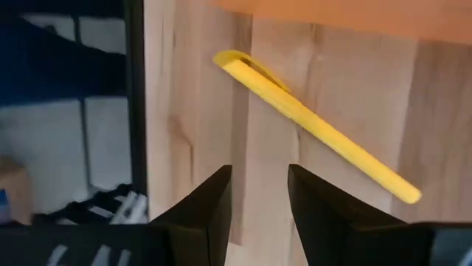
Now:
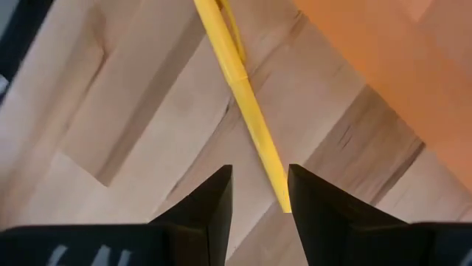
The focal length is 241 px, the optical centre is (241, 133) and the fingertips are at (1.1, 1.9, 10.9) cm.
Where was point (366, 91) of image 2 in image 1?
[424, 45]
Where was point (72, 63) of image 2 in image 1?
[175, 165]
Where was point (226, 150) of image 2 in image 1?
[317, 171]
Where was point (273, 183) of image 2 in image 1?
[379, 181]
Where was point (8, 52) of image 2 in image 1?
[137, 178]
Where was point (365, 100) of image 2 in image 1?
[428, 53]
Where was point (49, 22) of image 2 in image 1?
[150, 144]
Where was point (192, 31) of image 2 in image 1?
[239, 94]
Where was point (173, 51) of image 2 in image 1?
[234, 117]
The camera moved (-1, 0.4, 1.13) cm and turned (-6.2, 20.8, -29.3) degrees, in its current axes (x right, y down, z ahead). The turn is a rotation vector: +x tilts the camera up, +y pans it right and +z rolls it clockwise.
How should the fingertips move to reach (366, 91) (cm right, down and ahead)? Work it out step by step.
In image 1: (424, 45)
Lens distortion: small
With the camera's turn undone = (424, 45) rotated by (6.2, -20.8, 29.3) degrees = (338, 101)
Parallax in x = 338 − 366 = -28 px
Pixels from centre = 338 − 241 = 97 px
Depth = (focal length × move right − pixels from centre × move ahead) ÷ parallax = (241 × (-1) − 97 × 1.13) ÷ (-28) = (-241 − 109.61) ÷ (-28) = -350.61 ÷ (-28) = 12.5 cm
Right of the camera = (x − centre x) × depth ÷ focal length = (366 − 241) × 12.5 ÷ 241 = 6.5 cm
Down from the camera = (y − centre y) × depth ÷ focal length = (91 − 133) × 12.5 ÷ 241 = -2.2 cm
Offset = (right, down, depth) − fingertips = (6.5, -2.2, 12.5) − (1.1, 1.9, 10.9) = (5.4, -4.1, 1.6) cm
Between the fingers? no
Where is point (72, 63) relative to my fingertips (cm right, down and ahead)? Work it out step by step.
In image 1: (175, 165)
Lens distortion: small, but the point shifts too little to triangulate reliably
Estimated depth ≈ 15.1 cm
Right of the camera = (x − centre x) × depth ÷ focal length = (72 − 241) × 15.1 ÷ 241 = -10.6 cm
Down from the camera = (y − centre y) × depth ÷ focal length = (63 − 133) × 15.1 ÷ 241 = -4.4 cm
Offset = (right, down, depth) − fingertips = (-10.6, -4.4, 15.1) − (1.1, 1.9, 10.9) = (-11.7, -6.3, 4.2) cm
Between the fingers? no
